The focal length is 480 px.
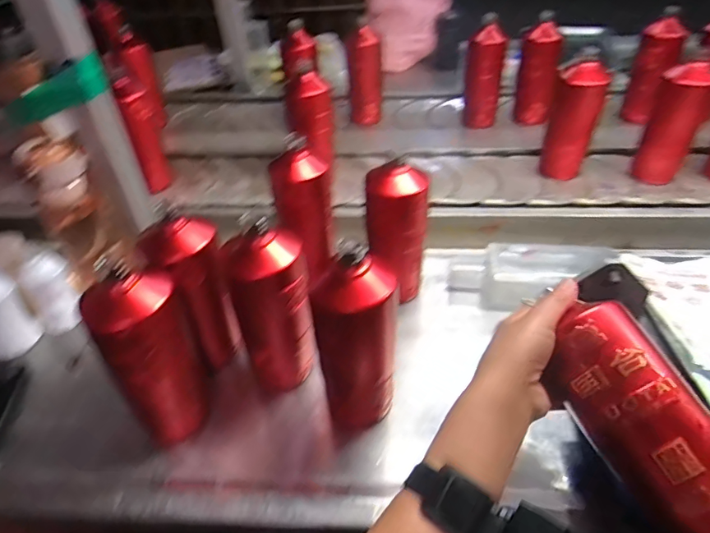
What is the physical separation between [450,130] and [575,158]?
0.848 ft

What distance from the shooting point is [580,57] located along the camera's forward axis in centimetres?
75.9

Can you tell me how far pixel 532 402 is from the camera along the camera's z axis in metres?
0.352

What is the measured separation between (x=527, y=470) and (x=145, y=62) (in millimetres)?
1024

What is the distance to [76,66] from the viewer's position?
56.0cm

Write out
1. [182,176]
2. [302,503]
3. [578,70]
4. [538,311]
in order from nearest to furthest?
1. [538,311]
2. [302,503]
3. [578,70]
4. [182,176]

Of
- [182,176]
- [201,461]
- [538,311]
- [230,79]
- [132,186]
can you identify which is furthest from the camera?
[230,79]

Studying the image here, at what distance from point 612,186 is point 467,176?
25.5 centimetres

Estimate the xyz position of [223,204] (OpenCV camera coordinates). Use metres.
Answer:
(-0.225, -0.107, 0.824)

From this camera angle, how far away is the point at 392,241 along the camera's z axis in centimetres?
60.6

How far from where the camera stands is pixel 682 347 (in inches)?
22.93

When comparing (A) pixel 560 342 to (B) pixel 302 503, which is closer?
(A) pixel 560 342

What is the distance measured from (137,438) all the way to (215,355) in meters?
0.118

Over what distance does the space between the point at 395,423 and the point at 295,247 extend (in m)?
0.255

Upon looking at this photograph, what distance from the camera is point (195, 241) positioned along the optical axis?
0.513 m

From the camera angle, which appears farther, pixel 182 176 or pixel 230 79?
pixel 230 79

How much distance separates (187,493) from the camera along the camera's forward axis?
0.461 meters

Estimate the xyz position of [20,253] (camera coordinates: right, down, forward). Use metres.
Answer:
(-0.503, -0.020, 0.722)

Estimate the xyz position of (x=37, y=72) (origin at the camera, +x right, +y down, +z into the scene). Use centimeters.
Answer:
(-37.3, -22.8, 56.5)

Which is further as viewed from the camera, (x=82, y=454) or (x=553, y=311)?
(x=82, y=454)

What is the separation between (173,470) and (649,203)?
0.809 metres

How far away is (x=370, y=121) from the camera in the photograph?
105.8 cm

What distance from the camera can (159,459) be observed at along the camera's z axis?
0.497 meters
